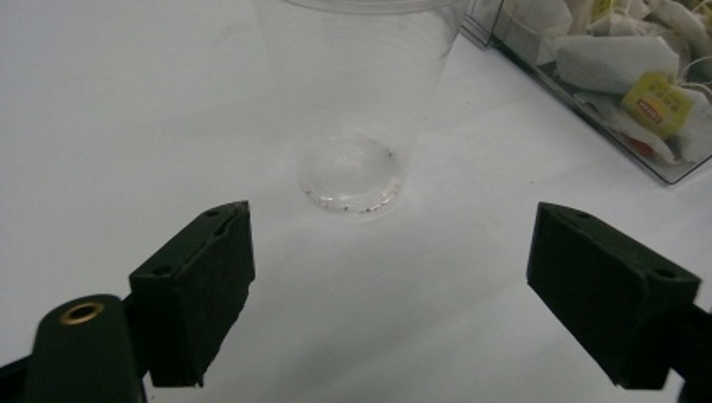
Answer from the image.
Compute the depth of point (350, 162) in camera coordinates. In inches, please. 5.1
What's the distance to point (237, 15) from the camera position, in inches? 9.9
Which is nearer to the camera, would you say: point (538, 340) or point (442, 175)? point (538, 340)
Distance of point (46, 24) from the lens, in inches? 9.2
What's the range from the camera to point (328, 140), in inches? 4.7
